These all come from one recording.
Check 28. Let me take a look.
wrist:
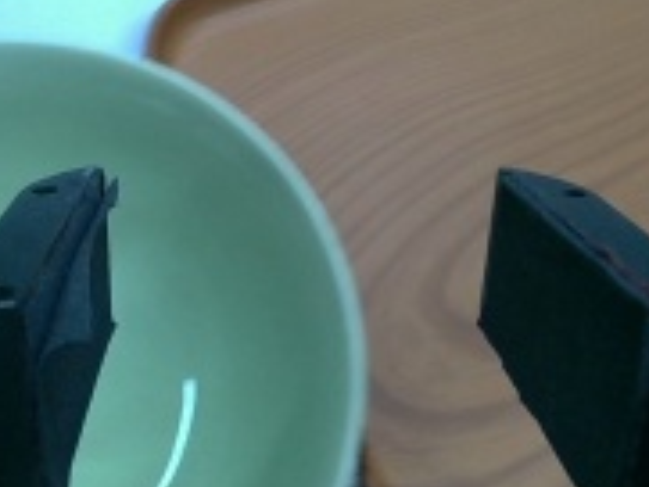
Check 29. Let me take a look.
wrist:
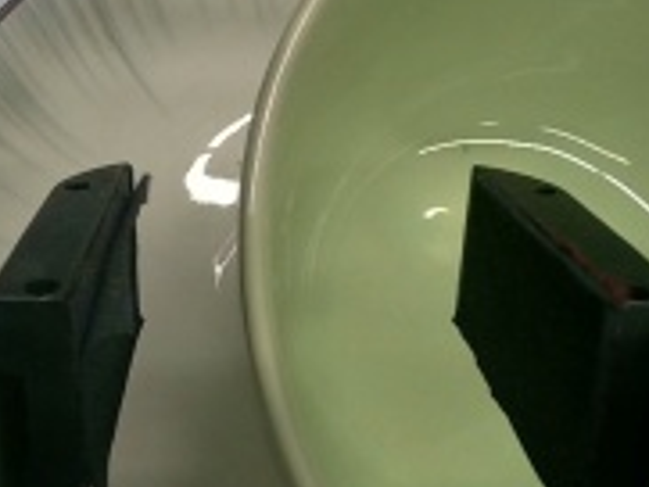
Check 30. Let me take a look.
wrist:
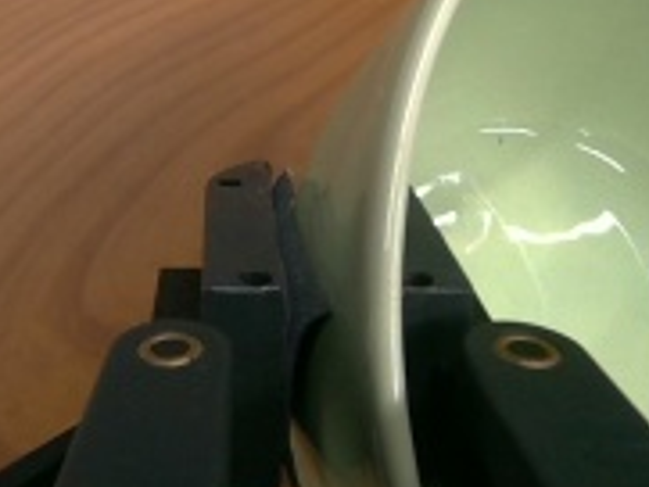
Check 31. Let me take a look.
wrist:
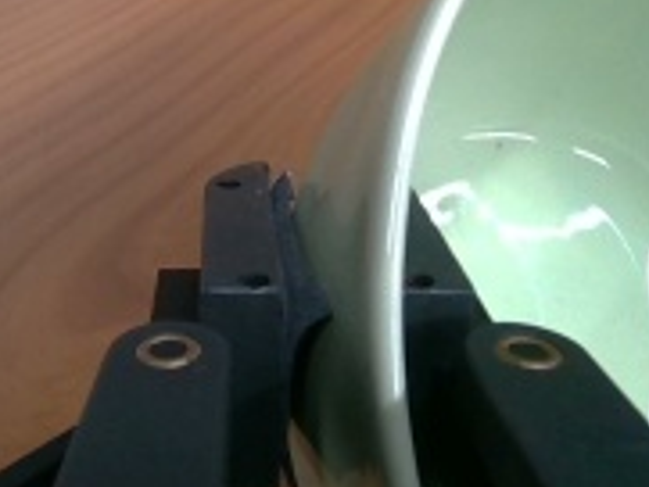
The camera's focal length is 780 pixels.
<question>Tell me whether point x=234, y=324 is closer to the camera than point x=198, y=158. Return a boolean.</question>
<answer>True</answer>
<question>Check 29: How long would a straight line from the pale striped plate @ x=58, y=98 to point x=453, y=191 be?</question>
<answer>7.8 cm.</answer>
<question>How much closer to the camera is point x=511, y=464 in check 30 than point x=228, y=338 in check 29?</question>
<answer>8.5 cm.</answer>
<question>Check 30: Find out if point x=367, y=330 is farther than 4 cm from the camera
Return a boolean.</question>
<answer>True</answer>
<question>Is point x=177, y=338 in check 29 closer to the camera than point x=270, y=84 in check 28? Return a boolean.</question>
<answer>True</answer>
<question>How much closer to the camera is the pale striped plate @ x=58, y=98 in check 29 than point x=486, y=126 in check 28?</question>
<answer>11.1 cm.</answer>
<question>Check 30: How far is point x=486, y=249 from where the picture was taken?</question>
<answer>18.1 cm.</answer>
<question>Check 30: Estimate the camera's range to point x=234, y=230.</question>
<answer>9.3 cm.</answer>
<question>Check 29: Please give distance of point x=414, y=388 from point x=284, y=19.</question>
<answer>7.9 cm.</answer>
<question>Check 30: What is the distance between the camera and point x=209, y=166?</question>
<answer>17.9 cm.</answer>
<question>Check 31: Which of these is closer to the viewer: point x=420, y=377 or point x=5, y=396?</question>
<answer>Point x=420, y=377.</answer>
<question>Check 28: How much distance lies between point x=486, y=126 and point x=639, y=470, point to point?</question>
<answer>17.9 cm.</answer>
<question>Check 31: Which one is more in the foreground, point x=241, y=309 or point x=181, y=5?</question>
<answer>Point x=241, y=309.</answer>
